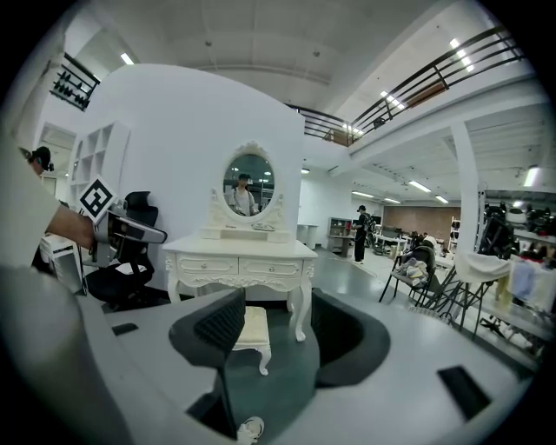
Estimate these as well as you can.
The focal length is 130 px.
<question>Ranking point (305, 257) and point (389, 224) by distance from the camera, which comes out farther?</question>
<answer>Point (389, 224).</answer>
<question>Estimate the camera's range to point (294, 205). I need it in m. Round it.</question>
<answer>1.17 m.</answer>
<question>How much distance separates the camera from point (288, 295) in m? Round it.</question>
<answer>1.20 m.</answer>
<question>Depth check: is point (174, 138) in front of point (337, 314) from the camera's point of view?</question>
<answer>No.</answer>
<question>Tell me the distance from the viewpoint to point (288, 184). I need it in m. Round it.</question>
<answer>1.14 m.</answer>
